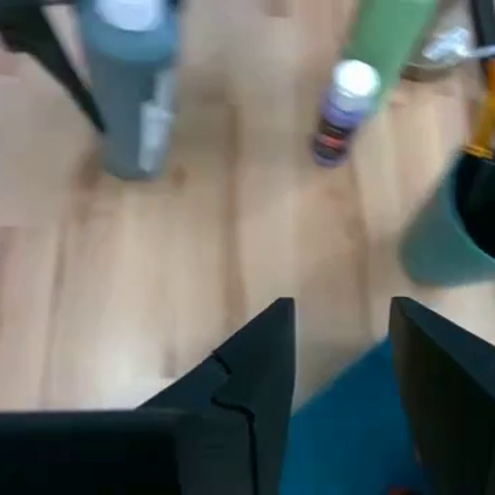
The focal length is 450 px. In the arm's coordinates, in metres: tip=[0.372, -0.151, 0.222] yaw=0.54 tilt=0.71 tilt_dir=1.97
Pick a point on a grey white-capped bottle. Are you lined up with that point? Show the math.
Grey white-capped bottle: pixel (127, 26)
Going straight down, the gripper lands at: (288, 377)
Offset right in the picture ≈ -0.086 m
Offset up in the picture ≈ 0.140 m
Picture right, in the arm's axes = (cos(yaw), sin(yaw)) = (cos(0.54), sin(0.54)) = (0.858, 0.514)
Picture up, in the arm's axes = (-sin(yaw), cos(yaw)) = (-0.514, 0.858)
Move = offset right × picture right + offset up × picture up = -0.086 × (0.858, 0.514) + 0.140 × (-0.514, 0.858) = (-0.146, 0.076) m
Target = tip + move = (0.372, -0.151) + (-0.146, 0.076) = (0.226, -0.075) m
Distance to move = √((-0.146)² + 0.076²) = 0.165 m
Lined up (within 0.02 m)? 0.165 ≥ 0.02, so no
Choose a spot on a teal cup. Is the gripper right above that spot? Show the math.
Teal cup: pixel (444, 260)
Going straight down, the gripper lands at: (288, 377)
Offset right in the picture ≈ 0.091 m
Offset up in the picture ≈ 0.067 m
Picture right, in the arm's axes = (cos(yaw), sin(yaw)) = (cos(0.54), sin(0.54)) = (0.858, 0.514)
Picture up, in the arm's axes = (-sin(yaw), cos(yaw)) = (-0.514, 0.858)
Move = offset right × picture right + offset up × picture up = 0.091 × (0.858, 0.514) + 0.067 × (-0.514, 0.858) = (0.044, 0.104) m
Target = tip + move = (0.372, -0.151) + (0.044, 0.104) = (0.416, -0.047) m
Distance to move = √(0.044² + 0.104²) = 0.113 m
Lined up (within 0.02 m)? 0.113 ≥ 0.02, so no
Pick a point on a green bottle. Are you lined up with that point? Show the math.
Green bottle: pixel (392, 21)
Going straight down, the gripper lands at: (288, 377)
Offset right in the picture ≈ 0.055 m
Offset up in the picture ≈ 0.212 m
Picture right, in the arm's axes = (cos(yaw), sin(yaw)) = (cos(0.54), sin(0.54)) = (0.858, 0.514)
Picture up, in the arm's axes = (-sin(yaw), cos(yaw)) = (-0.514, 0.858)
Move = offset right × picture right + offset up × picture up = 0.055 × (0.858, 0.514) + 0.212 × (-0.514, 0.858) = (-0.062, 0.210) m
Target = tip + move = (0.372, -0.151) + (-0.062, 0.210) = (0.310, 0.059) m
Distance to move = √((-0.062)² + 0.210²) = 0.219 m
Lined up (within 0.02 m)? 0.219 ≥ 0.02, so no
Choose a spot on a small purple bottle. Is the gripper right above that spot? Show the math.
Small purple bottle: pixel (349, 101)
Going straight down, the gripper lands at: (288, 377)
Offset right in the picture ≈ 0.031 m
Offset up in the picture ≈ 0.169 m
Picture right, in the arm's axes = (cos(yaw), sin(yaw)) = (cos(0.54), sin(0.54)) = (0.858, 0.514)
Picture up, in the arm's axes = (-sin(yaw), cos(yaw)) = (-0.514, 0.858)
Move = offset right × picture right + offset up × picture up = 0.031 × (0.858, 0.514) + 0.169 × (-0.514, 0.858) = (-0.060, 0.161) m
Target = tip + move = (0.372, -0.151) + (-0.060, 0.161) = (0.312, 0.010) m
Distance to move = √((-0.060)² + 0.161²) = 0.172 m
Lined up (within 0.02 m)? 0.172 ≥ 0.02, so no
